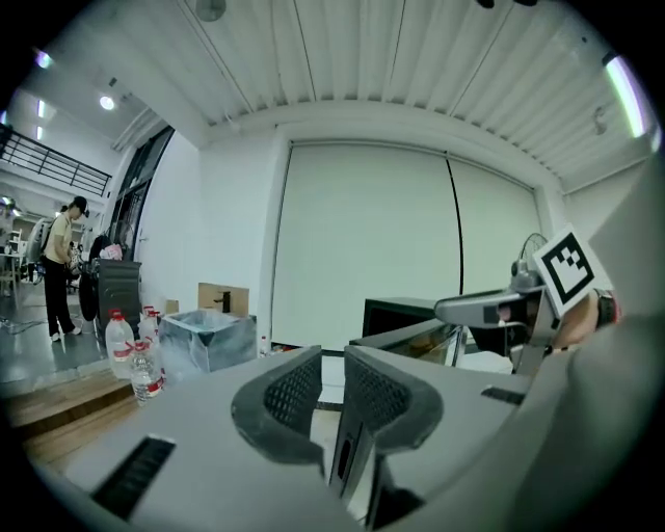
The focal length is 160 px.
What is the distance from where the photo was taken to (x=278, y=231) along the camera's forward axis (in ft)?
4.720

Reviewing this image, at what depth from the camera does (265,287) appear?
1.285 meters

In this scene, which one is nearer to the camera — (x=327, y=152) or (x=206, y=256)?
(x=206, y=256)

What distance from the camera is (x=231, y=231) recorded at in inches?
49.74

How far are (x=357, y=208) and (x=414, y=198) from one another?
0.565 meters

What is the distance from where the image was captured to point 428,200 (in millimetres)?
1330

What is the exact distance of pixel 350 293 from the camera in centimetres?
134.1

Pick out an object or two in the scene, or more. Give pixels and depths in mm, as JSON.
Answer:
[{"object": "fridge", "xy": [400, 313], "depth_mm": 550}]

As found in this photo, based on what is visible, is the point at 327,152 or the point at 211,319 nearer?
the point at 211,319

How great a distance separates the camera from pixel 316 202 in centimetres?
142.4

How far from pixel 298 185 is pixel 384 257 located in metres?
1.094

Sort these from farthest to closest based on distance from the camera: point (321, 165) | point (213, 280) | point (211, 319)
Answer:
point (321, 165) → point (213, 280) → point (211, 319)

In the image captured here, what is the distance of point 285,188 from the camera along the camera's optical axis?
1.466 metres

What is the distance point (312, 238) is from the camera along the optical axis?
1405 mm

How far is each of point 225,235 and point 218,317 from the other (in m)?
0.728

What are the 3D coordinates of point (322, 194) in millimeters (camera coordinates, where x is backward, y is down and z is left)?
(-1424, -704, 91)

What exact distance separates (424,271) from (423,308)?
37.77 inches

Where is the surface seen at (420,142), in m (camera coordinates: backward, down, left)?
(-1.327, -1.388, -0.975)
